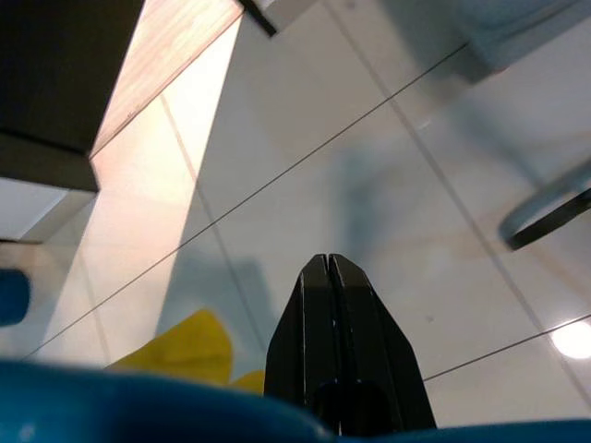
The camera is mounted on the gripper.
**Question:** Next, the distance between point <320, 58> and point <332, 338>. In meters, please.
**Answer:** 0.926 meters

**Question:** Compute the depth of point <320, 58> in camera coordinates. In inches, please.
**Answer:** 35.7 inches

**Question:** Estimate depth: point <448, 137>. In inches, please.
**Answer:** 31.0 inches

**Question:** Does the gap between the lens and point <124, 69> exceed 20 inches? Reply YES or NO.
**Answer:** YES

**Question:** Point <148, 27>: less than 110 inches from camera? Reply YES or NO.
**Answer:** YES

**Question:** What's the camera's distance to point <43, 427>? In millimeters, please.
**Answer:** 60 millimeters

